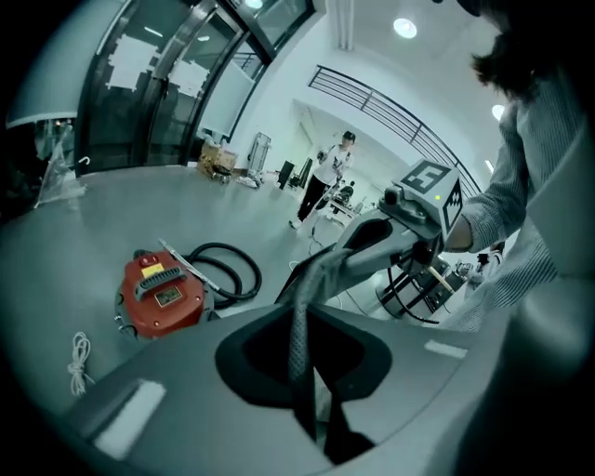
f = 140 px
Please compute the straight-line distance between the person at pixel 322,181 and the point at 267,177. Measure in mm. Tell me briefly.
The straight-line distance between the person at pixel 322,181 and the point at 267,177 is 2999 millimetres.

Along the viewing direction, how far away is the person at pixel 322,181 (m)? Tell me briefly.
The person at pixel 322,181 sits 1.853 metres from the camera.

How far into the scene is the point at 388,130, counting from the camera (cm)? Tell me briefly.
The point at 388,130 sits 287.1 centimetres from the camera.

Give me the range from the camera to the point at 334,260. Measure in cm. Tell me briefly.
The camera sees the point at 334,260 at a depth of 15.1 centimetres.

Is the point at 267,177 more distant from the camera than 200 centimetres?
yes

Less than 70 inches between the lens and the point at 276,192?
no

